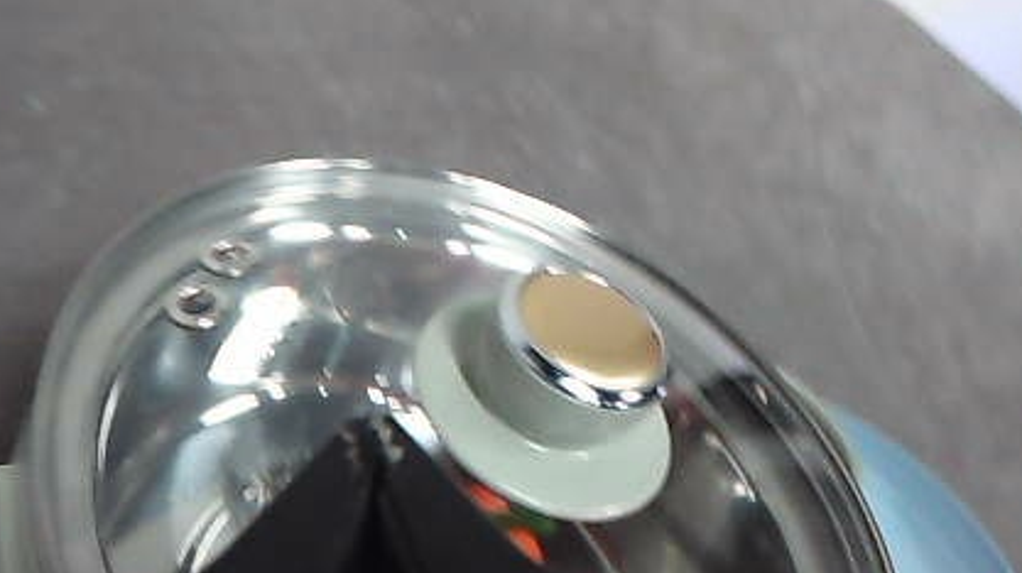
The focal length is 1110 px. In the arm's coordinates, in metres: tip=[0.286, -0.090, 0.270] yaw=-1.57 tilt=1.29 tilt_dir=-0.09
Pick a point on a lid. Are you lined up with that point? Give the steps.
Lid: at (283, 351)
Spot straight below the gripper: below the picture
Offset right in the picture: about 0.016 m
Offset up in the picture: about 0.172 m
Picture right, in the arm's axes = (cos(yaw), sin(yaw)) = (cos(-1.57), sin(-1.57)) = (0.001, -1.000)
Picture up, in the arm's axes = (-sin(yaw), cos(yaw)) = (1.000, 0.001)
Move = offset right * picture right + offset up * picture up = 0.016 * (0.001, -1.000) + 0.172 * (1.000, 0.001) = (0.172, -0.016) m
Goal = tip + move = (0.286, -0.090) + (0.172, -0.016) = (0.458, -0.106) m
Length of the move = sqrt(0.172^2 + (-0.016)^2) = 0.173 m
Lined up (within 0.02 m)? 0.173 >= 0.02, so no
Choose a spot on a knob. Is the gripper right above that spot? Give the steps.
Knob: at (562, 378)
Spot straight below the gripper: below the picture
Offset right in the picture: about 0.064 m
Offset up in the picture: about 0.091 m
Picture right, in the arm's axes = (cos(yaw), sin(yaw)) = (cos(-1.57), sin(-1.57)) = (0.001, -1.000)
Picture up, in the arm's axes = (-sin(yaw), cos(yaw)) = (1.000, 0.001)
Move = offset right * picture right + offset up * picture up = 0.064 * (0.001, -1.000) + 0.091 * (1.000, 0.001) = (0.091, -0.064) m
Goal = tip + move = (0.286, -0.090) + (0.091, -0.064) = (0.377, -0.154) m
Length of the move = sqrt(0.091^2 + (-0.064)^2) = 0.111 m
Lined up (within 0.02 m)? 0.111 >= 0.02, so no
